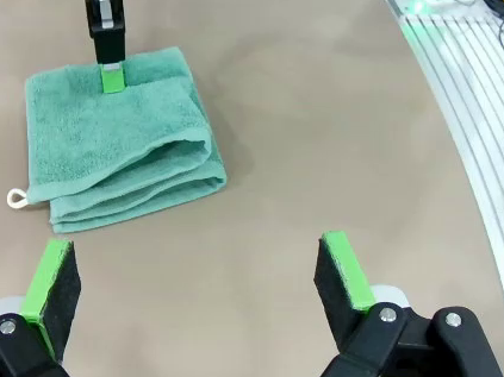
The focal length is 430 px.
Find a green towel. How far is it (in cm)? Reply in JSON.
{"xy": [114, 157], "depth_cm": 38.1}
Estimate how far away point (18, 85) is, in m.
0.481
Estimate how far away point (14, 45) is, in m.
0.523
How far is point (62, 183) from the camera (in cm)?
37.3
